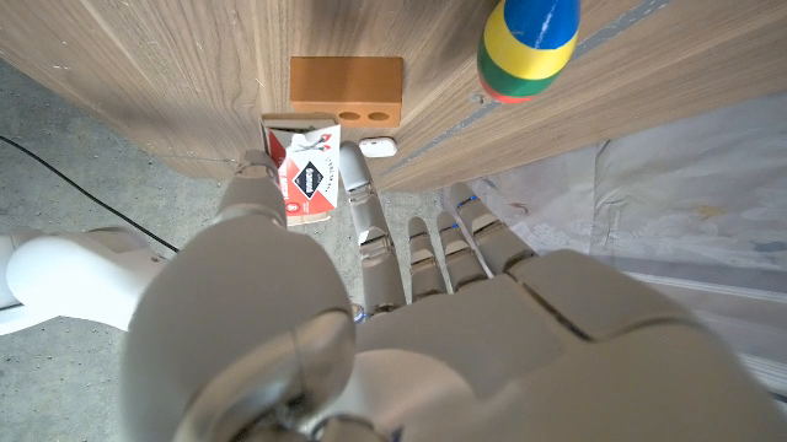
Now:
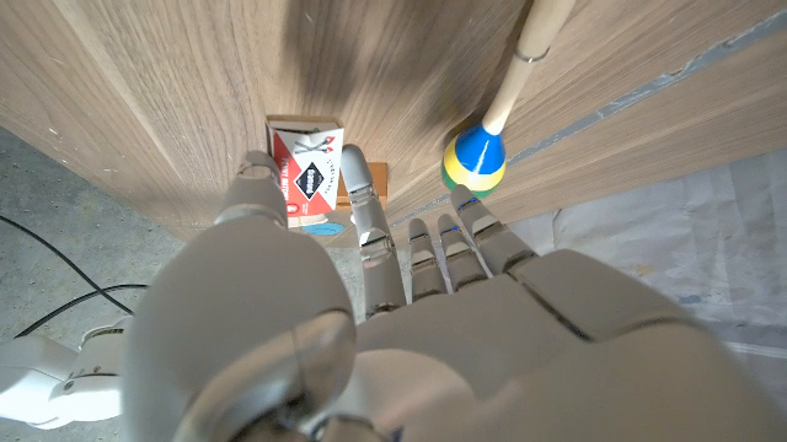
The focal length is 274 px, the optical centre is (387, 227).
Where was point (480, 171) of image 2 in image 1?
[541, 43]
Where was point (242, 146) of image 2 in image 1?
[211, 23]
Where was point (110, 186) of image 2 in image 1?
[73, 93]
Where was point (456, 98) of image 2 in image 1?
out of view
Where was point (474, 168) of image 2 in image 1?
[532, 40]
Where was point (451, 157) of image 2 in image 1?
[498, 28]
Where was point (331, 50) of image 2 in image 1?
out of view
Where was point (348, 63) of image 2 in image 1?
out of view
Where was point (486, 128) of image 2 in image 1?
out of view
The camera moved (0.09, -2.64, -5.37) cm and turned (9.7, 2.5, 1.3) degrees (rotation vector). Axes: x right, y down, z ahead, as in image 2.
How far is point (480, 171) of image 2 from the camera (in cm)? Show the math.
In image 1: (541, 43)
Lens distortion: small, but non-square pixels can throw off triangulation
Estimated depth ≈ 22.7 cm
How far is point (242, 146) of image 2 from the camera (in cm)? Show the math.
In image 1: (211, 23)
Lens distortion: small, but non-square pixels can throw off triangulation
Estimated depth ≈ 27.1 cm
